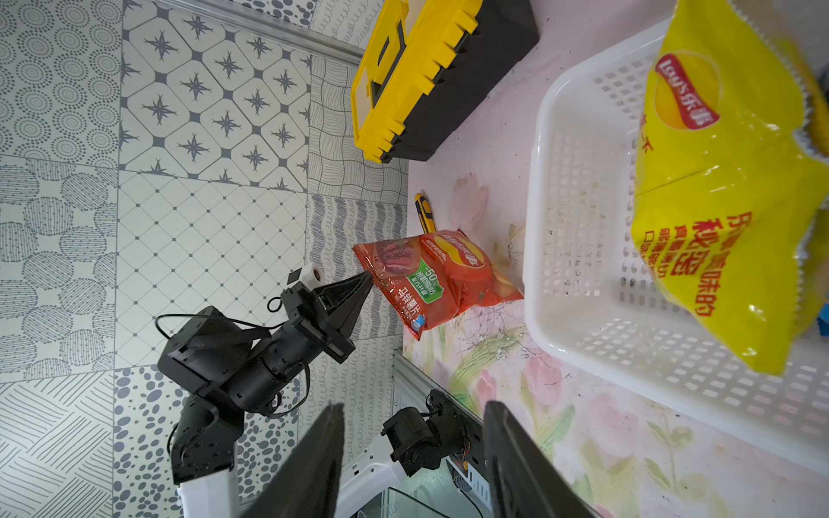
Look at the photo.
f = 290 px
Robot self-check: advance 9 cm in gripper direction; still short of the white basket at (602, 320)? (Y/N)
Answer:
Y
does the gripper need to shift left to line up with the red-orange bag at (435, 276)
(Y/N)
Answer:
N
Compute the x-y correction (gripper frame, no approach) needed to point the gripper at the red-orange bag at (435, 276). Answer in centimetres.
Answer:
3.1 cm right, 11.0 cm down
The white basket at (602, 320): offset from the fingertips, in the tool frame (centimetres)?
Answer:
21.0 cm right, 11.8 cm down, 19.5 cm forward
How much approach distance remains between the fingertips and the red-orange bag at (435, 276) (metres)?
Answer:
0.272 m
